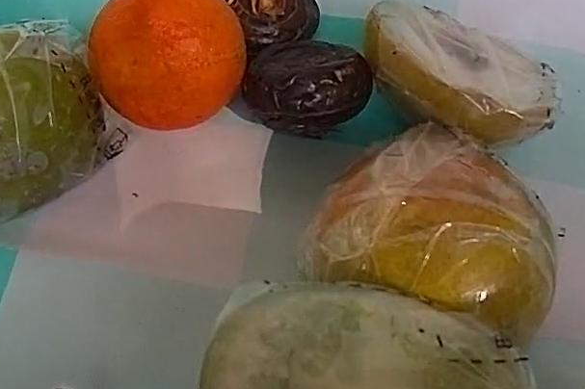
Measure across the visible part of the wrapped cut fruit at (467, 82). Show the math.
Physical size ≈ 5.7 cm
Edges: (364, 34), (553, 122)
Size in the image = √((553 − 364)² + (122 − 34)²) = 208 px
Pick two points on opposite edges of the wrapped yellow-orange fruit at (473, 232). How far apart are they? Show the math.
Physical size ≈ 5.5 cm
Edges: (330, 187), (556, 259)
Size in the image = √((556 − 330)² + (259 − 187)²) = 237 px
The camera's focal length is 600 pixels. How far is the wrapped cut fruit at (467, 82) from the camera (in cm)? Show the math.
Depth = focal length × physical size / size in the image = 600 × 5.7 / 208 = 16.4 cm
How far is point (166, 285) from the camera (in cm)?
13.8
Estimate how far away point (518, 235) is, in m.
0.125
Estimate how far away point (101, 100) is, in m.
0.151
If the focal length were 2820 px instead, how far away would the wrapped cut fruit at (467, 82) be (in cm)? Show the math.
Depth = focal length × physical size / size in the image = 2820 × 5.7 / 208 = 77.3 cm
